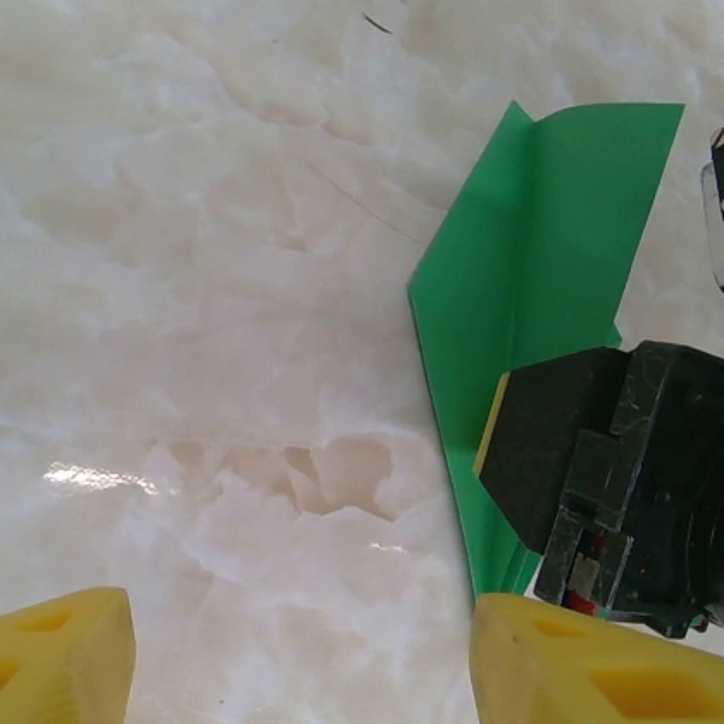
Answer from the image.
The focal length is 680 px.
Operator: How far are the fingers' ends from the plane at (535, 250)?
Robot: 20.1 centimeters.
